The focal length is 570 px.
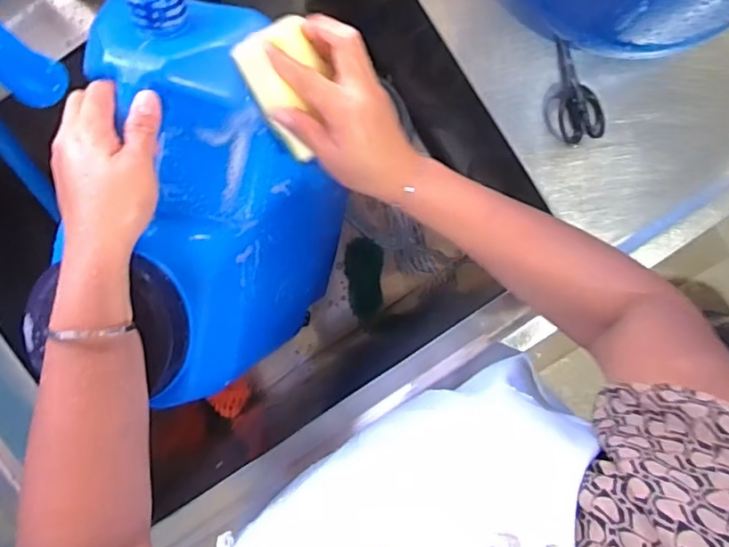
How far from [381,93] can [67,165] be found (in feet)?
0.756

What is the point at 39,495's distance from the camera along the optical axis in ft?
1.192

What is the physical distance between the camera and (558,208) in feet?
1.838

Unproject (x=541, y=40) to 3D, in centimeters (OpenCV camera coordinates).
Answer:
(17.3, -22.7, 55.2)

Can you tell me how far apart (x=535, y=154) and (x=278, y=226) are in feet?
0.859

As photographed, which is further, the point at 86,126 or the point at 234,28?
the point at 234,28

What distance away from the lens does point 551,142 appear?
1.822 feet

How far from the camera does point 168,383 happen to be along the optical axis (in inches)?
16.83

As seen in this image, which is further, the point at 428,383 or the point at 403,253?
the point at 403,253

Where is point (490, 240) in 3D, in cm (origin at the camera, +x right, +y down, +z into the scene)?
(9.9, -2.6, 44.2)

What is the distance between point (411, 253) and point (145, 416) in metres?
0.585

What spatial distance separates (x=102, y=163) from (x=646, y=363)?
0.373 m

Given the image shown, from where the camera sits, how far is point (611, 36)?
48.9 centimetres

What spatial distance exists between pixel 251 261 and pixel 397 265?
472 millimetres

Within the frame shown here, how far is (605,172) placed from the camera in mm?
563

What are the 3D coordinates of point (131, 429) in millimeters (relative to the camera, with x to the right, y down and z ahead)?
(-160, 107, 387)

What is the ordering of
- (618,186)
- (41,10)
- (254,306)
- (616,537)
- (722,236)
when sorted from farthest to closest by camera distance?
(722,236) > (41,10) > (618,186) > (254,306) > (616,537)

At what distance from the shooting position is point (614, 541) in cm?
24.1

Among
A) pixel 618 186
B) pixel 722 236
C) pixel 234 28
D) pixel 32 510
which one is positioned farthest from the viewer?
pixel 722 236

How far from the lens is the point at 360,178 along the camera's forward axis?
449mm

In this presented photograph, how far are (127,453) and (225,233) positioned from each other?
0.582 feet

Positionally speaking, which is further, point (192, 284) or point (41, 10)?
point (41, 10)

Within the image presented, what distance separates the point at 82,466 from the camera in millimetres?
370
